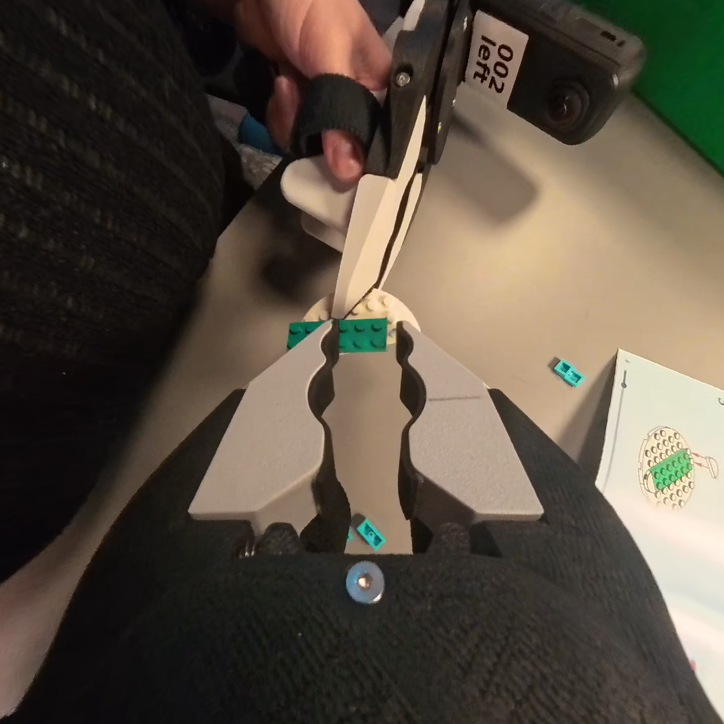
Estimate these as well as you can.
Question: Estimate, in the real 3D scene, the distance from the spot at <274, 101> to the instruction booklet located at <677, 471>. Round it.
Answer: From the spot at <274, 101> to the instruction booklet located at <677, 471> it is 28 cm.

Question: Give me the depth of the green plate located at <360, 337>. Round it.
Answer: Relative to the camera, the green plate located at <360, 337> sits at a depth of 15 cm.

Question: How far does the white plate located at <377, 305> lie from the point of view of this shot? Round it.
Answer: The range from the camera to the white plate located at <377, 305> is 16 cm.

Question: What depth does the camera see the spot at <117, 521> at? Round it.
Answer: In this image, the depth of the spot at <117, 521> is roughly 6 cm.

